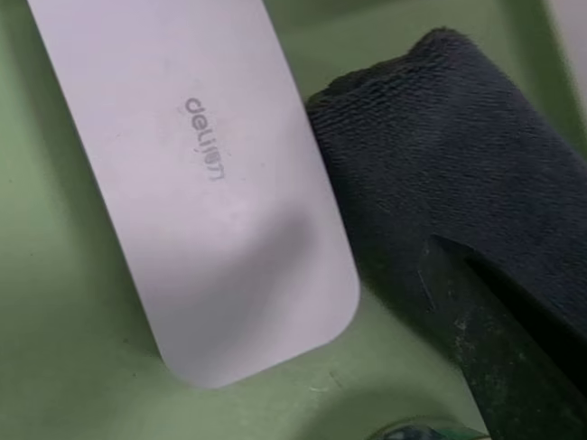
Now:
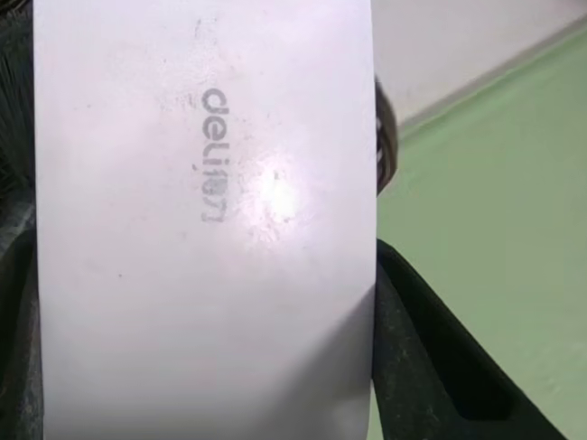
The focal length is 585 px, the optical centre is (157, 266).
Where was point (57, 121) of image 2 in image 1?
moved
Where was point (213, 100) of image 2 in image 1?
moved
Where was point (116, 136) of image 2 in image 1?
moved
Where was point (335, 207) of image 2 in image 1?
moved
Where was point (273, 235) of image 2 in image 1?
moved
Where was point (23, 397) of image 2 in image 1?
on the gripper
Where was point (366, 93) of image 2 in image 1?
moved
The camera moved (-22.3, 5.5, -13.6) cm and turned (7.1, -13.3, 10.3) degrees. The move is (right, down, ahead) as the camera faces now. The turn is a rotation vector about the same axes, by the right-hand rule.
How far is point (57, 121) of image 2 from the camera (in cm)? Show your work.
In image 1: it moved, so can't triangulate
Estimated depth ≈ 11.2 cm
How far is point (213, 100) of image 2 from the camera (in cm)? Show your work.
In image 1: it moved, so can't triangulate
Estimated depth ≈ 11.2 cm
